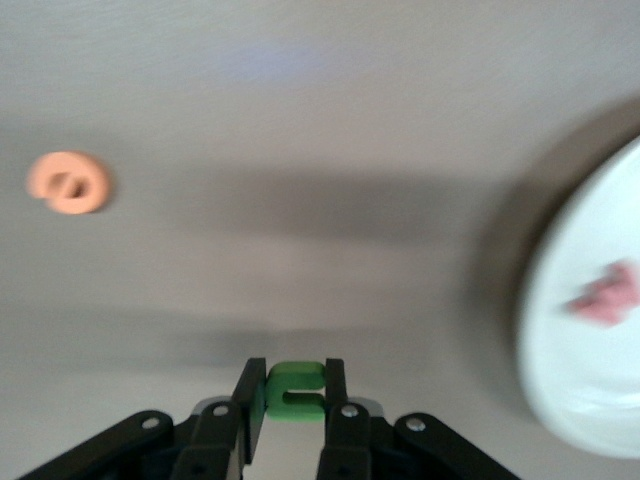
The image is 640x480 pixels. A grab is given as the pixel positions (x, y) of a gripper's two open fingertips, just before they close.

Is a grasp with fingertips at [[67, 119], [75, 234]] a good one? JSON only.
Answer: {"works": true}

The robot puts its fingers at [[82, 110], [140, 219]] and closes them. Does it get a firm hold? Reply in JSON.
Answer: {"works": false, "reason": "slips"}

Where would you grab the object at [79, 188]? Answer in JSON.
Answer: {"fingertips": [[44, 124], [104, 232]]}

